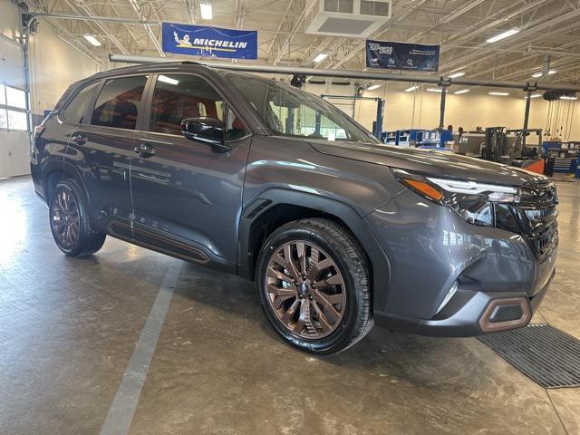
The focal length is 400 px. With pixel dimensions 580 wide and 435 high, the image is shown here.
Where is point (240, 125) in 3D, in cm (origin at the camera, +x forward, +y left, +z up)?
(254, 31, 58)

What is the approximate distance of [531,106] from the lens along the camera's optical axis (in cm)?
3064

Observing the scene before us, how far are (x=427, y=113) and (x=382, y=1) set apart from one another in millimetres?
19944

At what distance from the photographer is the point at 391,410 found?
1871mm

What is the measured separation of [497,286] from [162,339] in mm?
1869

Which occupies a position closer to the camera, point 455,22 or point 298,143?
point 298,143

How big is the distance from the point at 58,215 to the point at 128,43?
67.2 ft

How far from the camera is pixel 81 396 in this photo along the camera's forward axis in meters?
1.87

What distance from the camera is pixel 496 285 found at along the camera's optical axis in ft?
6.07

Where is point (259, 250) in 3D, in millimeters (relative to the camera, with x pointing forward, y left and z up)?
(2561, 193, -211)

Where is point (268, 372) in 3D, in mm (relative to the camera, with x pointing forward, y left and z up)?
(2125, 113, -817)

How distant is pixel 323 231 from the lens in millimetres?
2137

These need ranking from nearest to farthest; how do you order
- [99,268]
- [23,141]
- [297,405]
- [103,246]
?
[297,405]
[99,268]
[103,246]
[23,141]

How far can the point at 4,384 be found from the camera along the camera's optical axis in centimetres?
195

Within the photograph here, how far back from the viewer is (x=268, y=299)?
2.41 meters

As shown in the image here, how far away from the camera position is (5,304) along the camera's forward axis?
2.87 metres

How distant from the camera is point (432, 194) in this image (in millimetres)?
1871

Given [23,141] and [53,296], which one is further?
[23,141]

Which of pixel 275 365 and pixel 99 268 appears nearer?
pixel 275 365

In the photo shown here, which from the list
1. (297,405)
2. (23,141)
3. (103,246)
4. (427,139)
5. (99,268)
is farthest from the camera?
(427,139)

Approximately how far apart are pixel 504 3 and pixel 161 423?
16.9 metres

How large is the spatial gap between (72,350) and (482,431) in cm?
214

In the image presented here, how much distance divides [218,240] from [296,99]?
4.24ft
